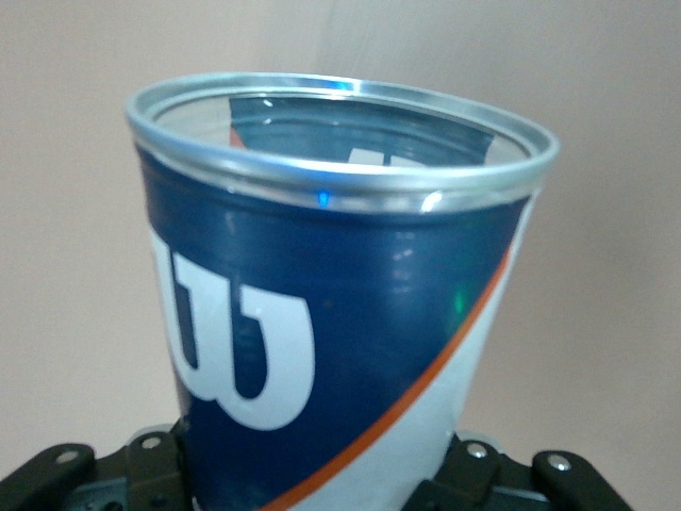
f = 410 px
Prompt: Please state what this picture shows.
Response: The picture shows an open blue and white container with an orange stripe positioned between black gripper parts against a plain background.

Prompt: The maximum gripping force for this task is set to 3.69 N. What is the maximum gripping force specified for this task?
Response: The maximum gripping force is 3.69 N.

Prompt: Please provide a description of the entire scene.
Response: A clear-rimmed container decorated in dark blue and white, with an orange stripe and a white letter-like logo, stands upright with its open top visible. Black mechanical gripper parts with metal fasteners appear on either side of its lower portion. The background is a plain, softly blurred beige-grey surface.

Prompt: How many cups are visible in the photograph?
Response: One cup.

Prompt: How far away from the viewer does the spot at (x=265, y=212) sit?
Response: Maybe 6.7 cm.

